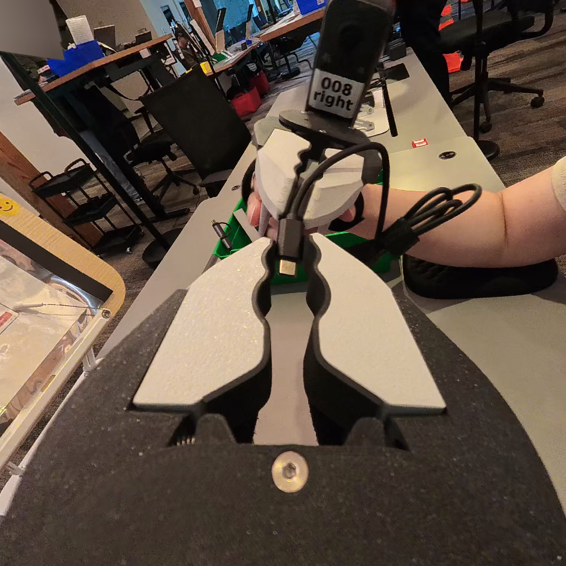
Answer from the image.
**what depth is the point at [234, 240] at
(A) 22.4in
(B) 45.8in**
(A)

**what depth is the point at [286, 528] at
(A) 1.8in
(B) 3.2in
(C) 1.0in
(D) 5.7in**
(A)

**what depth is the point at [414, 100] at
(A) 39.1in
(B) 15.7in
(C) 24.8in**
(A)

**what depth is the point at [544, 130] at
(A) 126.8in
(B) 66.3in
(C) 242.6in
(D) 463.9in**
(B)

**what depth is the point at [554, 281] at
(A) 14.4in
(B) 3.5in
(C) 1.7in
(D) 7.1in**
(A)

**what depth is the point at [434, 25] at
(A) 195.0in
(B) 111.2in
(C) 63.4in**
(C)

